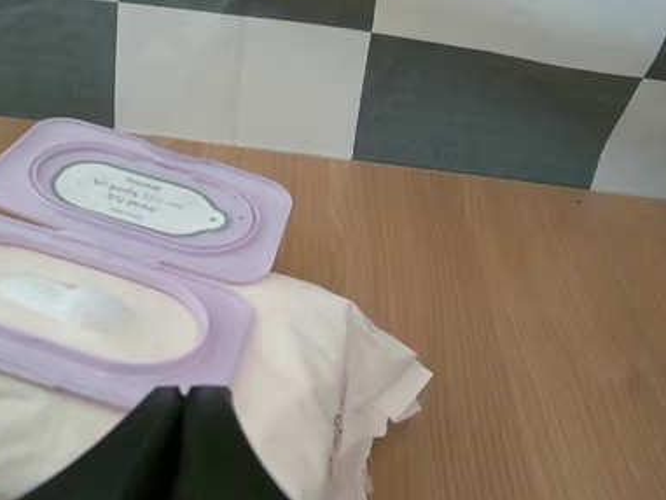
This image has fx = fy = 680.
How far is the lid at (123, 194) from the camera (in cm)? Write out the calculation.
Actual span ~ 11.2 cm
Opposite edges: (0, 156), (278, 242)
Apparent span = sqrt((278 - 0)**2 + (242 - 156)**2) = 291 px
Distance from the camera = focal length * actual span / apparent span = 680 * 11.2 / 291 = 26.2 cm
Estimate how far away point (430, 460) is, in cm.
25.6
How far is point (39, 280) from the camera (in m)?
0.201
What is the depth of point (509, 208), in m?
0.407
